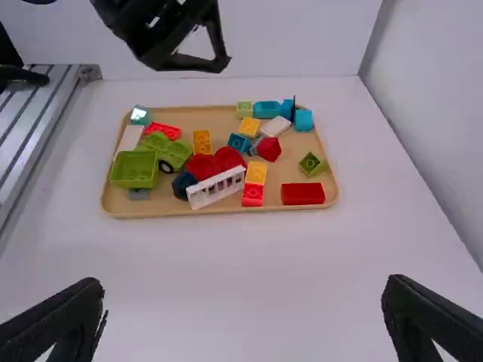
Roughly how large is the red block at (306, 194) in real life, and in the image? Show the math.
Actual size ≈ 6.8 cm
Edge pixels: (281, 194), (324, 194)
Apparent size = 324 - 281 = 43 px
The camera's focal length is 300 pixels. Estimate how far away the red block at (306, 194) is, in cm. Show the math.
Depth = focal length · actual size / apparent size = 300 · 6.8 / 43 = 47.4 cm
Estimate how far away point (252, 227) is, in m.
0.448
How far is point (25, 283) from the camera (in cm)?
38.0
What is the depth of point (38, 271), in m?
0.391
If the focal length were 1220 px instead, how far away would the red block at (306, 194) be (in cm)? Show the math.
Depth = focal length · actual size / apparent size = 1220 · 6.8 / 43 = 192.9 cm
